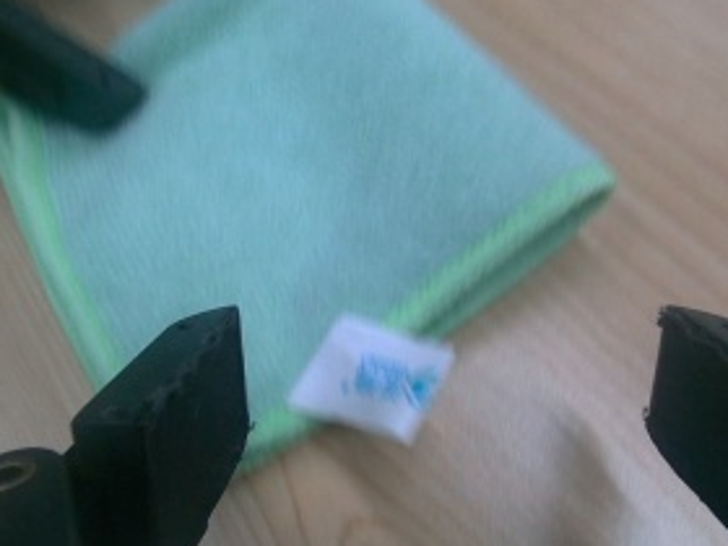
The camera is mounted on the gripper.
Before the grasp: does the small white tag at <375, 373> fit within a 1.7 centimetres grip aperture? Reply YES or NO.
NO
